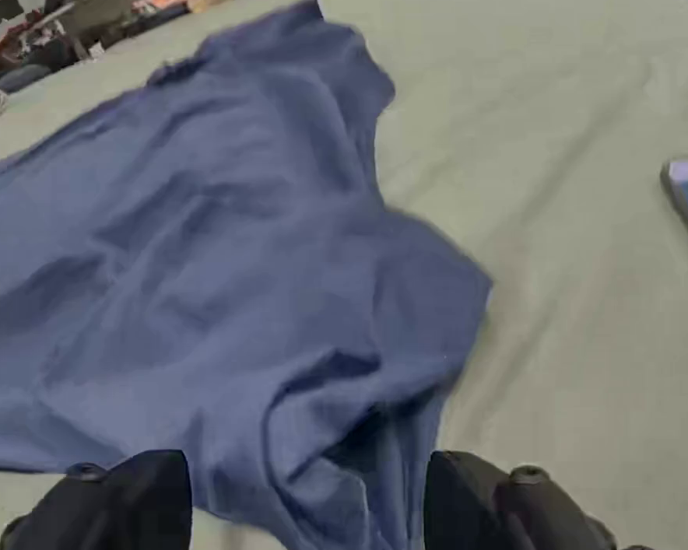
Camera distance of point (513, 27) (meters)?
I'd estimate 0.365 meters.
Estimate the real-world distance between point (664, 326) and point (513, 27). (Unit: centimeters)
Approximately 33.8 centimeters.
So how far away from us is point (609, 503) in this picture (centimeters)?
About 11.4 centimeters from the camera.
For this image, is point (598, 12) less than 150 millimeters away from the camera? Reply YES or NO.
NO
